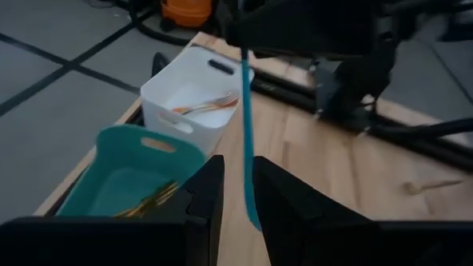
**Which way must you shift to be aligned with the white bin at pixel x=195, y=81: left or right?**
left

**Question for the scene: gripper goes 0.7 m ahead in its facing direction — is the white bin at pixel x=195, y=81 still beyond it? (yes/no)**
no

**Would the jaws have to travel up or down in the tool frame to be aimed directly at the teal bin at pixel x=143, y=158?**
down

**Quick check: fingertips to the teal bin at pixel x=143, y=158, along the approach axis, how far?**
0.23 m

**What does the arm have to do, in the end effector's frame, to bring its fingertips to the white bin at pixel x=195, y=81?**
left 0.06 m, down 0.04 m, forward 0.44 m

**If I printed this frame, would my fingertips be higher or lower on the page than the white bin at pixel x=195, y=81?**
lower

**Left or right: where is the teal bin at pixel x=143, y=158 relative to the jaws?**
left

